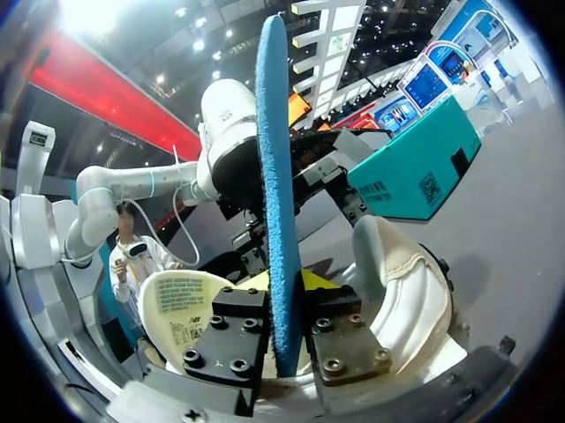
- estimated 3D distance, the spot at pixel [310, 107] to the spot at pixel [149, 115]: 5.7 metres
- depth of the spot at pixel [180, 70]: 3.7 metres
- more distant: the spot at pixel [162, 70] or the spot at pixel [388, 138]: the spot at pixel [162, 70]
